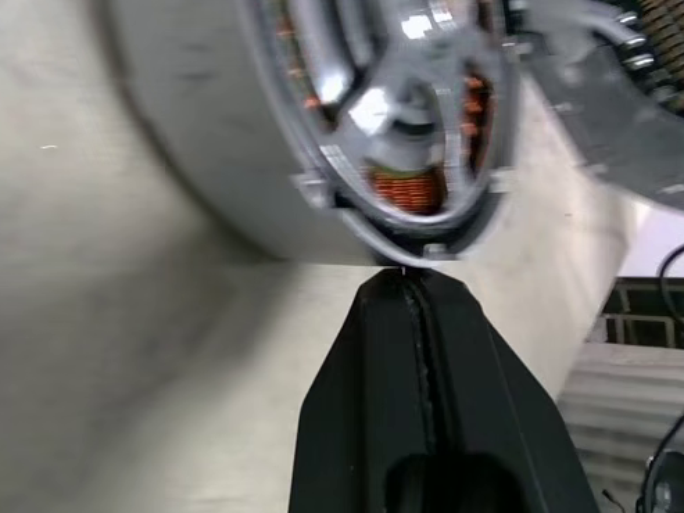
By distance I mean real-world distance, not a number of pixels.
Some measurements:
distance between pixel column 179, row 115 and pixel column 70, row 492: 2.3 inches
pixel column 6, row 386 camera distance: 2.9 inches
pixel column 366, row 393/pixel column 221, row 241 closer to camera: pixel column 366, row 393
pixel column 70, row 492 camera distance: 3.2 inches
